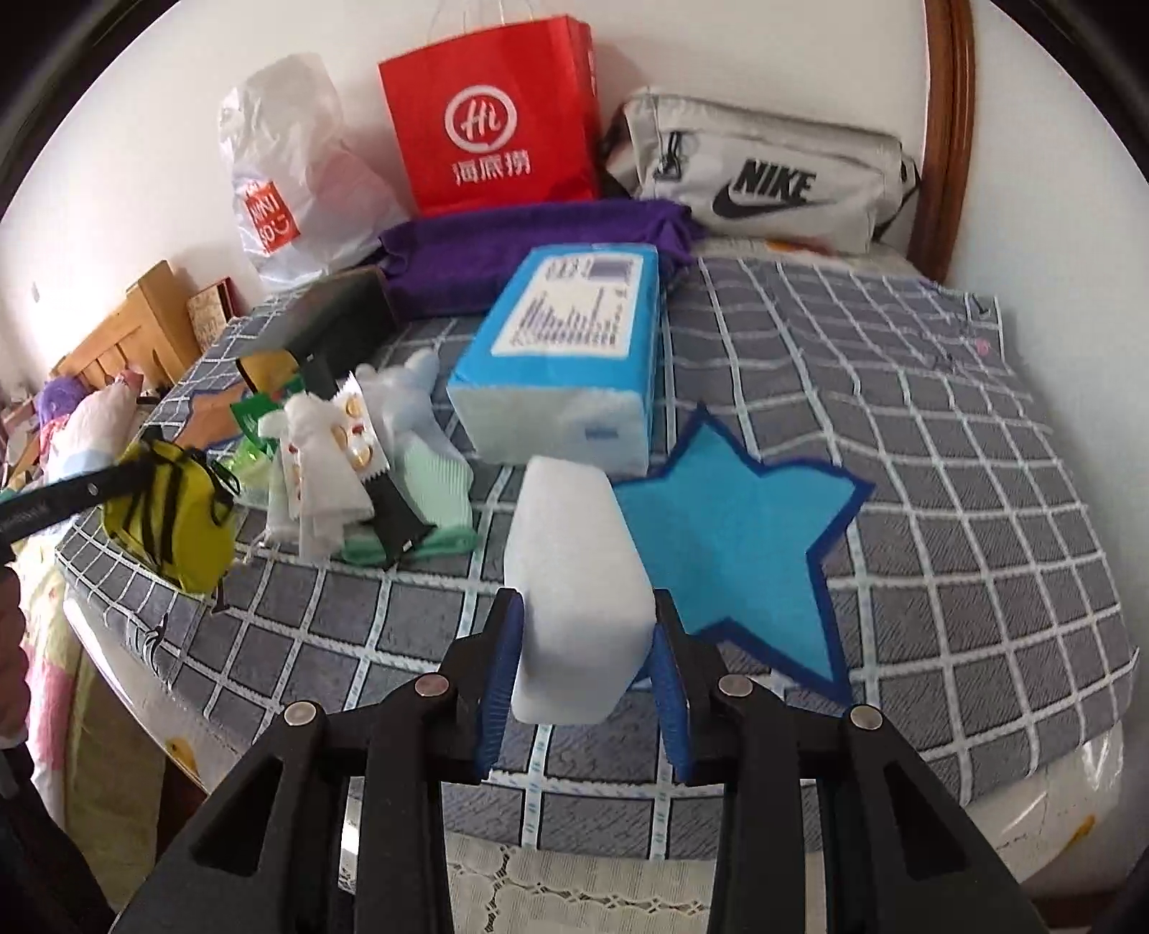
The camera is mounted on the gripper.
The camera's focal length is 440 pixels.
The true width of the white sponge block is 1.4 inches.
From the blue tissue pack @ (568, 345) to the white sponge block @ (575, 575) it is 4.7 inches.
